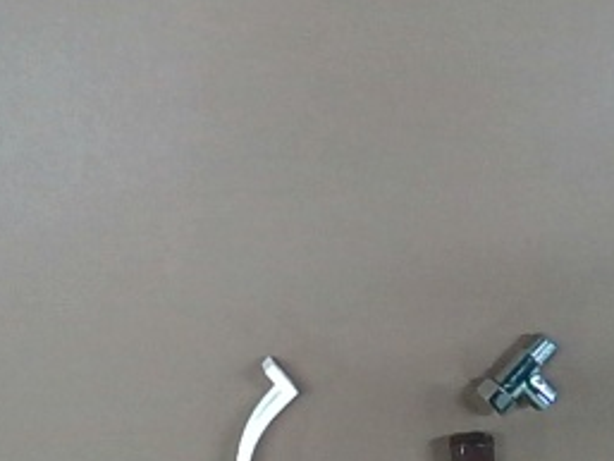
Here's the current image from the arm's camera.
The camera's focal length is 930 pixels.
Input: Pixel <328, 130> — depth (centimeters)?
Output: 61.9 centimeters
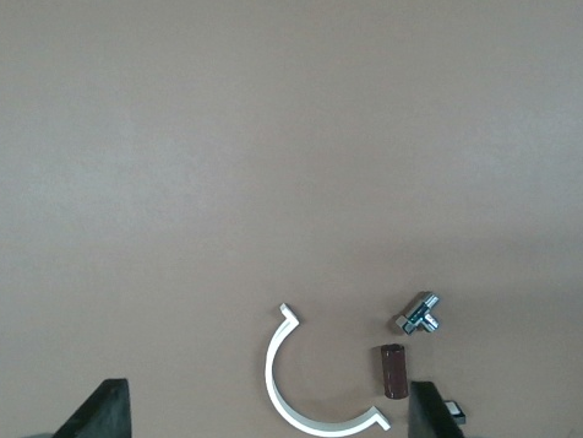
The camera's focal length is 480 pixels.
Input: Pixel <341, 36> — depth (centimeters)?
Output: 58.5 centimeters
